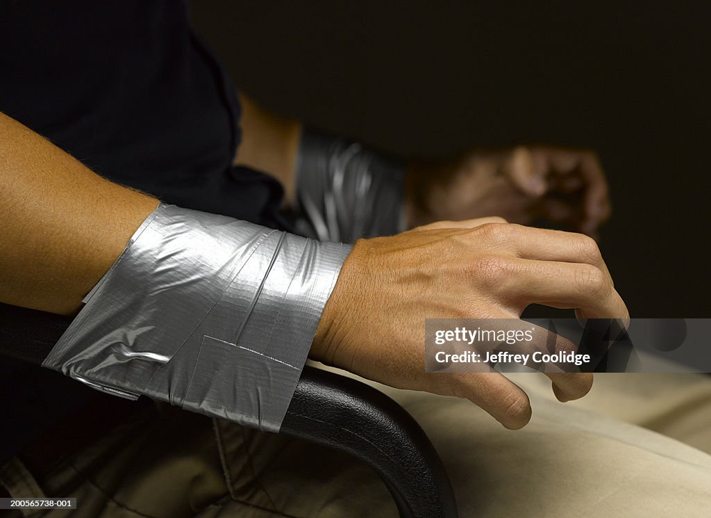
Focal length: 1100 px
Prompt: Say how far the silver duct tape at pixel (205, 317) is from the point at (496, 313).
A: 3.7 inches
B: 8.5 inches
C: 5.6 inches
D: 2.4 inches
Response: C

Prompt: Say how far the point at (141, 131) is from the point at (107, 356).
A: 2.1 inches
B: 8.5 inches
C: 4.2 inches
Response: B

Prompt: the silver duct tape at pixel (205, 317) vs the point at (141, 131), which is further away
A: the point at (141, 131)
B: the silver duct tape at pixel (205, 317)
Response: A

